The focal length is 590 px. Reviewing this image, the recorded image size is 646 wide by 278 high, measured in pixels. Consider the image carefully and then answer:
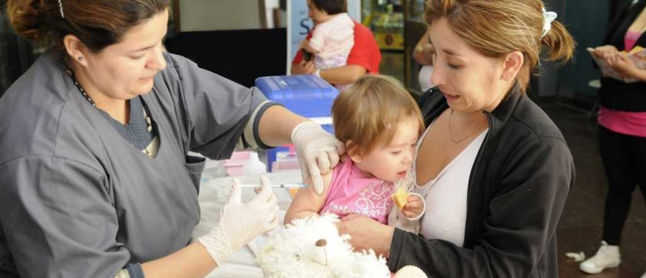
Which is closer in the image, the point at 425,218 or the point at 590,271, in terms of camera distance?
the point at 425,218

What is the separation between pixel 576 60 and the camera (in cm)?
655

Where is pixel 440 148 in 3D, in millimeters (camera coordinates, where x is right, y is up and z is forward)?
(319, -25, 1603)

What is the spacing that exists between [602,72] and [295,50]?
202 centimetres

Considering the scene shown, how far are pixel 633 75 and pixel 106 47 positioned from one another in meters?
2.49

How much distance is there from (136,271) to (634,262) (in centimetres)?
293

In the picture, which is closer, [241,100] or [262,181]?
[262,181]

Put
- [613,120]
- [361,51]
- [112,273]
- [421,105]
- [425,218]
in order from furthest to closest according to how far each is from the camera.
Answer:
1. [361,51]
2. [613,120]
3. [421,105]
4. [425,218]
5. [112,273]

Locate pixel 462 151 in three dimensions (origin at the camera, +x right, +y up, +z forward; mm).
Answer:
(356, -33, 1512)

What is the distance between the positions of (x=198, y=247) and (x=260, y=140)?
1.79 ft

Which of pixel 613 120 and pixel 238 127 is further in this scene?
pixel 613 120

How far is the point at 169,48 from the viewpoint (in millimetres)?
4012

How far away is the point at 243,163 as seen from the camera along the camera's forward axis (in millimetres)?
2545

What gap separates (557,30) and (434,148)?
434mm

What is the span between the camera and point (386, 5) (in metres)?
8.72

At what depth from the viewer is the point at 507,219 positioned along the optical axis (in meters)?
1.35

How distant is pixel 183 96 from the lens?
1743 mm

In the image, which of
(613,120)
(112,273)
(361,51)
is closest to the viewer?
(112,273)

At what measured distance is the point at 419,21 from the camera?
6.28m

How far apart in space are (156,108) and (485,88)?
88cm

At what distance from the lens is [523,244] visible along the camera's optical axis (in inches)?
52.5

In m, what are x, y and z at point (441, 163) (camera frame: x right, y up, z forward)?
(0.31, -0.06, 1.56)

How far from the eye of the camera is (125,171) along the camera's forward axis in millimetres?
1399
